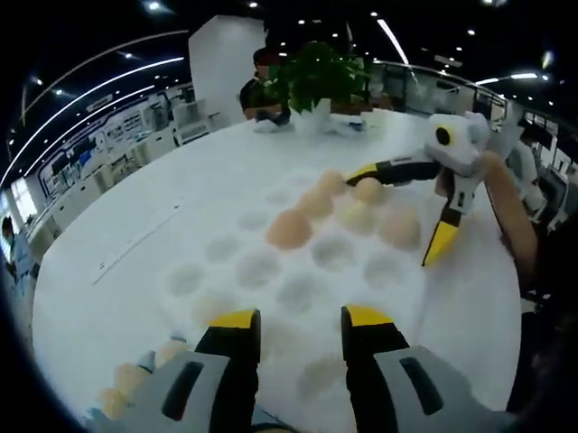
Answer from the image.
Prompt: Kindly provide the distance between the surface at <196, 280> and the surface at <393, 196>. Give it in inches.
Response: 10.1

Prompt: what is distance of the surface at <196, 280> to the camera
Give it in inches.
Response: 6.2

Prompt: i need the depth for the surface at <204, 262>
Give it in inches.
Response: 6.9

